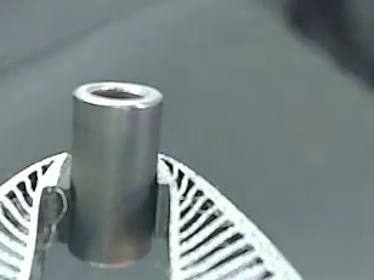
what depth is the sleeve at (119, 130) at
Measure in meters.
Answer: 0.116 m.
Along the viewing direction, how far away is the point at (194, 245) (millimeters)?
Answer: 105 mm.
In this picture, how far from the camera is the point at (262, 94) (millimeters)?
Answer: 459 mm.
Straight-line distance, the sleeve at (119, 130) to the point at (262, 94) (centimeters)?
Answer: 35.3 cm.
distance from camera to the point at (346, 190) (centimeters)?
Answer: 42.7 cm.
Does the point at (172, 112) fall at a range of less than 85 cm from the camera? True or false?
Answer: True.
